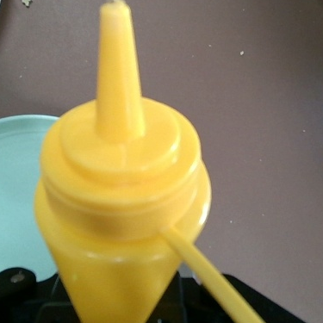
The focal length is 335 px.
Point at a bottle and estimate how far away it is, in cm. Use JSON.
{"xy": [121, 204], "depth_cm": 10.3}
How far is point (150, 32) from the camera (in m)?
0.33
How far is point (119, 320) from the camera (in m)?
0.10
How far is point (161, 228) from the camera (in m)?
0.11
